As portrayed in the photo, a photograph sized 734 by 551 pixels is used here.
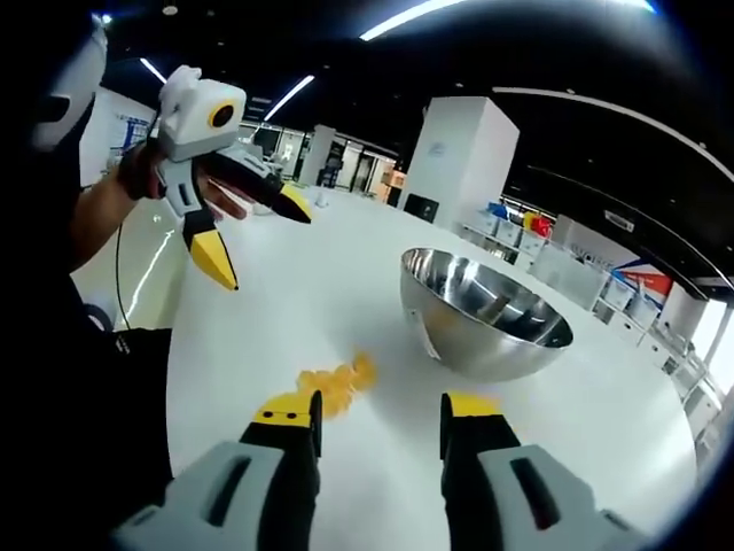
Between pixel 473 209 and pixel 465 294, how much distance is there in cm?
298.8

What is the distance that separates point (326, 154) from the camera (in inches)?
224.09

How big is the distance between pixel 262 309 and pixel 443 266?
220 mm

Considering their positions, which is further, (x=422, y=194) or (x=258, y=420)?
(x=422, y=194)

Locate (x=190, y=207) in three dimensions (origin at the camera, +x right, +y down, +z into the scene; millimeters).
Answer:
(-142, -53, 137)

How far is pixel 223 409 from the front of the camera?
0.389 feet

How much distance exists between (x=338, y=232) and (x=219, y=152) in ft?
1.45

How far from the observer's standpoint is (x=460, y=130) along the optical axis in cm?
257.1

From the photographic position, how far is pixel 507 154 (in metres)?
2.87

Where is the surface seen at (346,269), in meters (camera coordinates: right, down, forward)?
(-0.053, -0.014, 0.408)

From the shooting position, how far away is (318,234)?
1.786ft

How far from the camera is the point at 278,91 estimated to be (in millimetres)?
3835

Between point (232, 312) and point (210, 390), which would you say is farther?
point (232, 312)

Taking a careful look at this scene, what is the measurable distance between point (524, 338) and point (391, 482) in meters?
0.20

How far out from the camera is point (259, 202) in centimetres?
22.5

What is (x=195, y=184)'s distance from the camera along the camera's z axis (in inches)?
5.83

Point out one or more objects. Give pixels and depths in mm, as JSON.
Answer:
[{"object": "white table", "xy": [333, 288], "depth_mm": 329}, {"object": "stainless steel bowl", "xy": [482, 311], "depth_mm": 272}, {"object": "white pillar", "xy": [459, 161], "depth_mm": 2618}]

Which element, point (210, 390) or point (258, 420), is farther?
point (210, 390)
